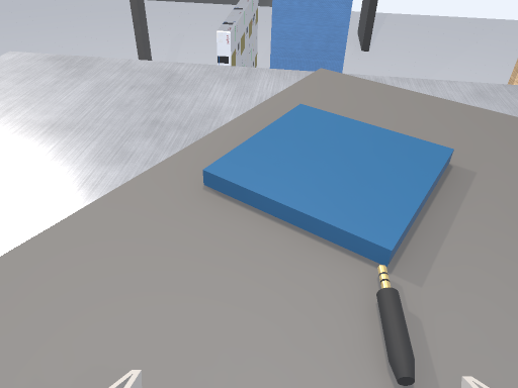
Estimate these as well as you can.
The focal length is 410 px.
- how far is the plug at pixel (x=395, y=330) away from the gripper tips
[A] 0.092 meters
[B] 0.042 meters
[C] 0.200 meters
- B
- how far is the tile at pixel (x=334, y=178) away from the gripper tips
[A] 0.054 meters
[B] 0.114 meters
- B
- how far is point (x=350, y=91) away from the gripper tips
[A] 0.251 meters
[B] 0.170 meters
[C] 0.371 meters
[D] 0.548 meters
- A
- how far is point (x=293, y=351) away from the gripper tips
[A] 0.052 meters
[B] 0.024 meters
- B
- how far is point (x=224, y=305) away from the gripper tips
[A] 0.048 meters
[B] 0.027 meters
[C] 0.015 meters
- A
